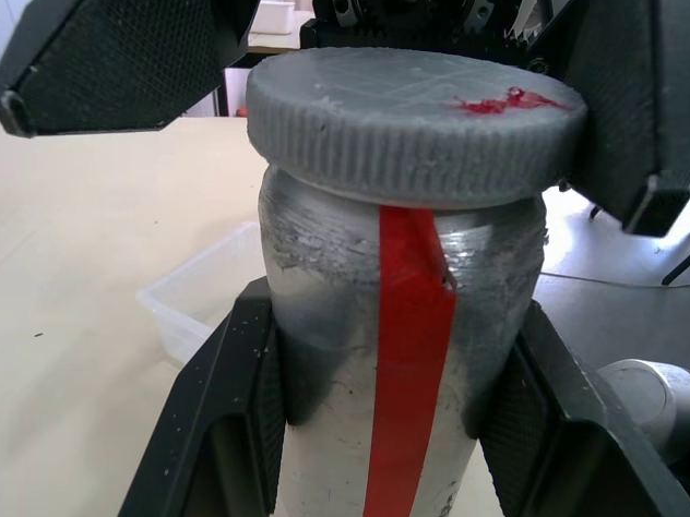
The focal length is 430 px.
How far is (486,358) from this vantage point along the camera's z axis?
6.5cm

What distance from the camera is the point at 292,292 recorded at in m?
0.06

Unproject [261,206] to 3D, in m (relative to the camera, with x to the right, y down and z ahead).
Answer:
(-0.013, -0.008, 0.066)

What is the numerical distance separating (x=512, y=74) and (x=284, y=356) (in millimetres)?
60

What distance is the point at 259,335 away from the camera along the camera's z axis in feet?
0.23

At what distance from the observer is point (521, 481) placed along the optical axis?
0.211 feet

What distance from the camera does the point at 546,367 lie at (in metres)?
0.06

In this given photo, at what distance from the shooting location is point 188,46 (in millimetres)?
71

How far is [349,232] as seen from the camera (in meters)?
0.06

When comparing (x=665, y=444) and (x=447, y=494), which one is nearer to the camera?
(x=447, y=494)

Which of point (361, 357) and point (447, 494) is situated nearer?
point (361, 357)

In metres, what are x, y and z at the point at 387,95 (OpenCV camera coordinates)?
(0.006, -0.022, 0.057)

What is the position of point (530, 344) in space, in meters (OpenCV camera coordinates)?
(0.029, 0.013, 0.067)

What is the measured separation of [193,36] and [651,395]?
399 millimetres

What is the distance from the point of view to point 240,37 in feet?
0.28

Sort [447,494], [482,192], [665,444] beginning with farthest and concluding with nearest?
1. [665,444]
2. [447,494]
3. [482,192]

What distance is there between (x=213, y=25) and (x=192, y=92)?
0.01 m

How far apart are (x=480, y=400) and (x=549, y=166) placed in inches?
1.53

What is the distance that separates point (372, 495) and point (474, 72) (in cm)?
7.6

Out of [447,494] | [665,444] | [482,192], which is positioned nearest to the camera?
[482,192]

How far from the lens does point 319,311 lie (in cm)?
6.2

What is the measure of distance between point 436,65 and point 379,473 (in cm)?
7.1
